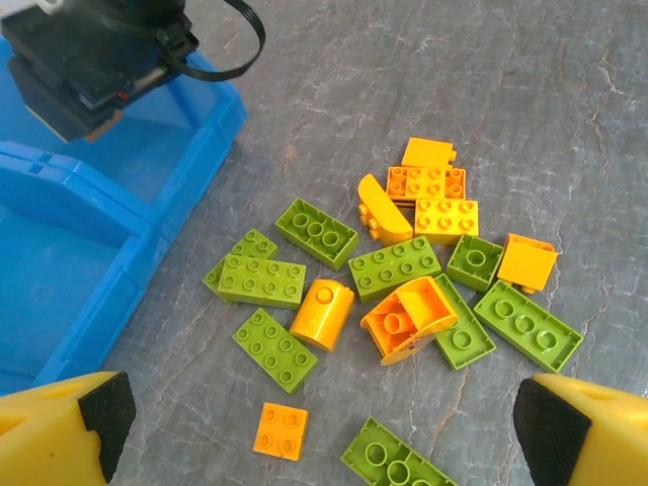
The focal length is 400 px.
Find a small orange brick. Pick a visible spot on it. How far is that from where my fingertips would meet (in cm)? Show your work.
Where the fingertips would meet: pixel (324, 391), depth: about 9.4 cm
Small orange brick: pixel (280, 430), depth: about 26.8 cm
Forward = object depth - fingertip depth = 26.8 - 9.4 = 17.4 cm
Right of the fingertips: about -2.7 cm
Down from the fingertips: about 9.2 cm
Total distance = sqrt(forward^2 + right^2 + down^2) = sqrt(17.4^2 + (-2.7)^2 + 9.2^2) = 19.9 cm
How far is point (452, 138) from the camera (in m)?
0.37
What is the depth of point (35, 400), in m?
0.07
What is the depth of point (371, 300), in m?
0.31
